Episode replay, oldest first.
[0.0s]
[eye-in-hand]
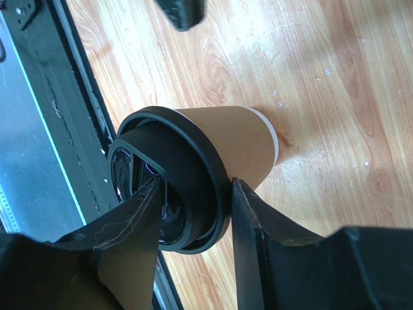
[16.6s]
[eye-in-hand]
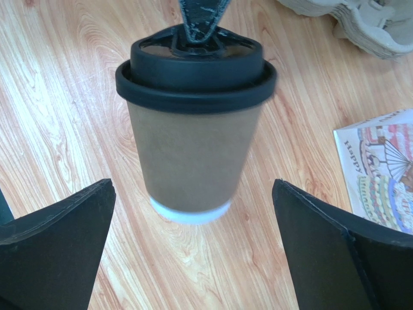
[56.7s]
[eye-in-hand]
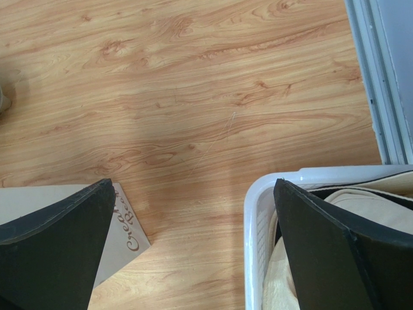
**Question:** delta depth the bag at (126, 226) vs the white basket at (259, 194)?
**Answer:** Roughly 73 mm.

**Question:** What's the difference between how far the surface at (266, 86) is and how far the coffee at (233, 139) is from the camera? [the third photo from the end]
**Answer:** Roughly 63 mm.

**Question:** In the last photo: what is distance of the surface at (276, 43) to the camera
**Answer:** Roughly 419 mm.

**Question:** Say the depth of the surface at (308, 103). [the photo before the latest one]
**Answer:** Roughly 381 mm.

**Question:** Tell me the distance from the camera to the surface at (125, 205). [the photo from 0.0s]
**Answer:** Roughly 103 mm.

